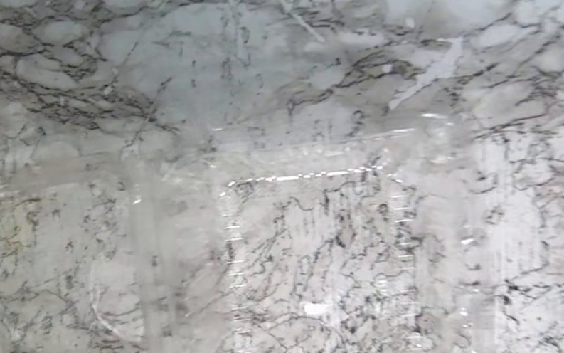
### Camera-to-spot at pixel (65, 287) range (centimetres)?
Roughly 25.0 cm.

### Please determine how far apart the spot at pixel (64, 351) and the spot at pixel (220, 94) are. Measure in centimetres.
Roughly 15.1 cm.

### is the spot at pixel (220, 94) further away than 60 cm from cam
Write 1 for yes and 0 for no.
0

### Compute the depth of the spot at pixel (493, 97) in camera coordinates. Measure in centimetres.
Roughly 23.4 cm.

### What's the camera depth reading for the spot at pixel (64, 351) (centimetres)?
Roughly 25.1 cm.

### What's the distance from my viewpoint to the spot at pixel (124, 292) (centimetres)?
Roughly 24.8 cm.

